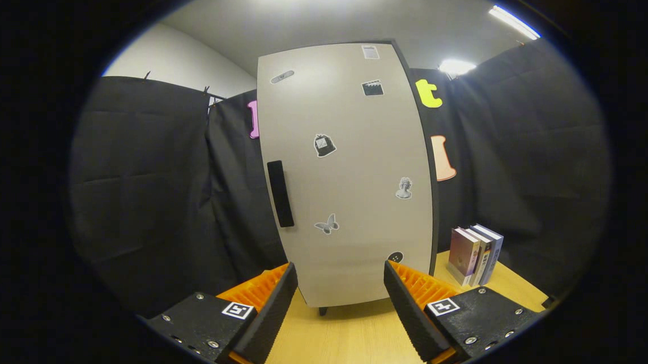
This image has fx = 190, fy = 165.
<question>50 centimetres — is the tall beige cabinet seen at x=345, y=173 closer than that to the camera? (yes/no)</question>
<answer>Yes.</answer>
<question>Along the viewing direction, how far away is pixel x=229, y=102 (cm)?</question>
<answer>Around 103.5 centimetres.</answer>
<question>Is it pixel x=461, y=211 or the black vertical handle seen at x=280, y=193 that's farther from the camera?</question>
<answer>Pixel x=461, y=211.</answer>
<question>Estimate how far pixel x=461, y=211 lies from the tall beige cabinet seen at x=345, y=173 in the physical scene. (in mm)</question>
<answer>Around 967 millimetres.</answer>
